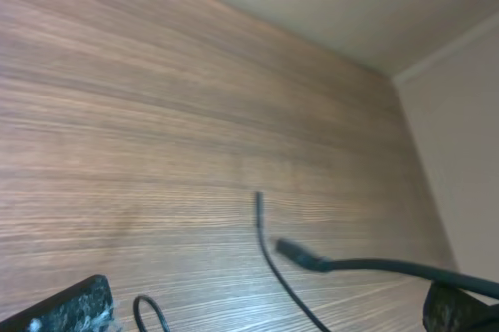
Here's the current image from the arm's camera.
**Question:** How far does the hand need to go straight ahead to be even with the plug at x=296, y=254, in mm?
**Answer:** approximately 295mm

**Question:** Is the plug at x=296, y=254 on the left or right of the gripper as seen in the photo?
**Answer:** right

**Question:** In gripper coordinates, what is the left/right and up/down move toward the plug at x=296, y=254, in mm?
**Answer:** 35mm to the right, 222mm down

